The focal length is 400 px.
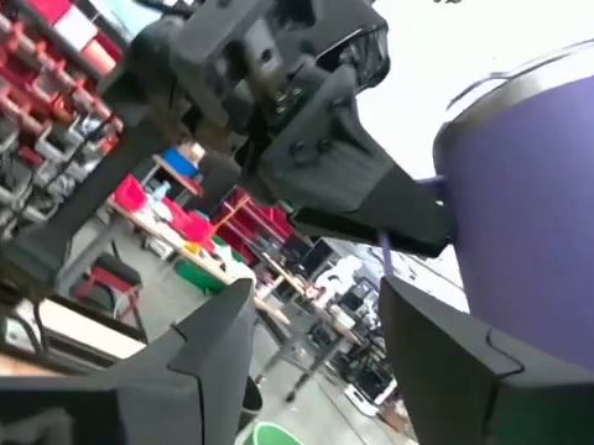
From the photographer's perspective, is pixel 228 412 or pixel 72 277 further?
pixel 72 277

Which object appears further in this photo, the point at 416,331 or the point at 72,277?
the point at 72,277

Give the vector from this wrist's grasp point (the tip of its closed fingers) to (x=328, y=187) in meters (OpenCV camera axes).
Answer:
(0.008, -0.034, 0.060)

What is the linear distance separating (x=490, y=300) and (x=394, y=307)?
0.062 metres

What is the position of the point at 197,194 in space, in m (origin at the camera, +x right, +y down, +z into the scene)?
(-1.225, -0.340, 4.844)

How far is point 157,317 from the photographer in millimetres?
3363

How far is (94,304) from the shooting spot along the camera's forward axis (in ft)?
8.172

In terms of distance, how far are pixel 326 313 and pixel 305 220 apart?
3.853 metres

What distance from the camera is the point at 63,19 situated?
1.749 m

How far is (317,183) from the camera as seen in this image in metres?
0.170

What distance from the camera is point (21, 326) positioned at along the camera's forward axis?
535mm

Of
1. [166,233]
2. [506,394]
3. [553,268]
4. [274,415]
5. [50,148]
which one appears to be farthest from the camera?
[274,415]

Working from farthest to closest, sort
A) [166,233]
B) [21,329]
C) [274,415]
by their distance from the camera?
1. [274,415]
2. [166,233]
3. [21,329]

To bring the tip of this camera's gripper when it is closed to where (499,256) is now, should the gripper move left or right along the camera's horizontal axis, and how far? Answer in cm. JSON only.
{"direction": "right", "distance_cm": 6.3}

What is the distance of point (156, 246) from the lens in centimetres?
481.9

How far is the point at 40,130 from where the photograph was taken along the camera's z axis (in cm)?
180.6

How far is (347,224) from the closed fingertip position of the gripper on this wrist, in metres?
0.093

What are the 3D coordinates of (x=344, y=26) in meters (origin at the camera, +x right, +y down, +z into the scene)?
(0.025, -0.104, 0.212)

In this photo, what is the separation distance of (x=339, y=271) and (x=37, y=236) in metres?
3.542

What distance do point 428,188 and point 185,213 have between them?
2759mm

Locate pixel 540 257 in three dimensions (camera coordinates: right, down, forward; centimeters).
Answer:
(7.6, 1.1, 12.8)

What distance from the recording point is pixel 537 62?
140 millimetres

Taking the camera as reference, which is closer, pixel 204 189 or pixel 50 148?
pixel 50 148

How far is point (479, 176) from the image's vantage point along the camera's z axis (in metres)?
0.146

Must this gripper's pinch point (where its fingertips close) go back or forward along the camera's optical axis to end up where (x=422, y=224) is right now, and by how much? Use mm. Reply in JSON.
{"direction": "forward", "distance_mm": 54}

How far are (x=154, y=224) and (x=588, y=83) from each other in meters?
2.375

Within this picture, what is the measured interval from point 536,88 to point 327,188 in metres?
0.081
